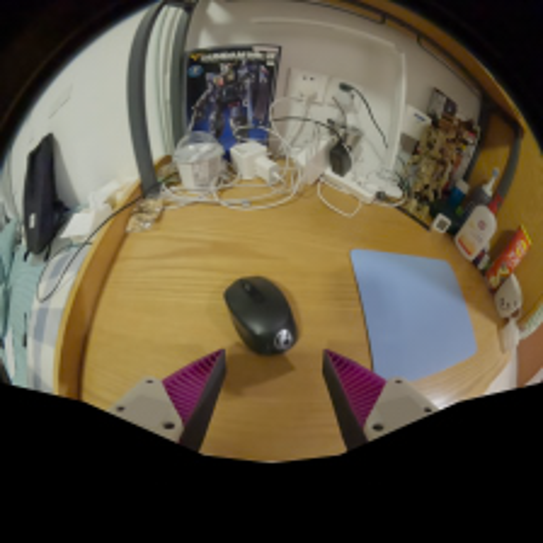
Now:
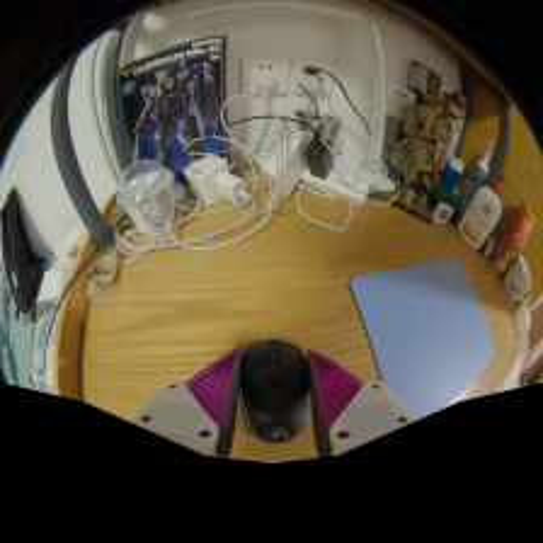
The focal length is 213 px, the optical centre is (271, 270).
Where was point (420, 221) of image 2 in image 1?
[419, 226]
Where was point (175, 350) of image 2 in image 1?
[202, 274]
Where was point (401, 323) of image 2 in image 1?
[387, 291]
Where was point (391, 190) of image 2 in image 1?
[398, 197]
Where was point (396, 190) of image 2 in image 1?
[402, 197]
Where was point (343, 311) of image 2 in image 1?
[340, 270]
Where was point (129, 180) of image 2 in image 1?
[187, 144]
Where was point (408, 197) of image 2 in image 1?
[412, 205]
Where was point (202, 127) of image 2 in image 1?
[251, 117]
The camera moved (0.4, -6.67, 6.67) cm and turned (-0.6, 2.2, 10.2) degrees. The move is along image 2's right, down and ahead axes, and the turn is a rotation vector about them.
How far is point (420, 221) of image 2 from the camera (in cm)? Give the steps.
Same point in image 1: (419, 226)
Lens distortion: too large to triangulate
Estimated depth: about 34.3 cm
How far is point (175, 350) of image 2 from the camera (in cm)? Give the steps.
Same point in image 1: (202, 274)
Lens distortion: too large to triangulate
Estimated depth: about 20.1 cm
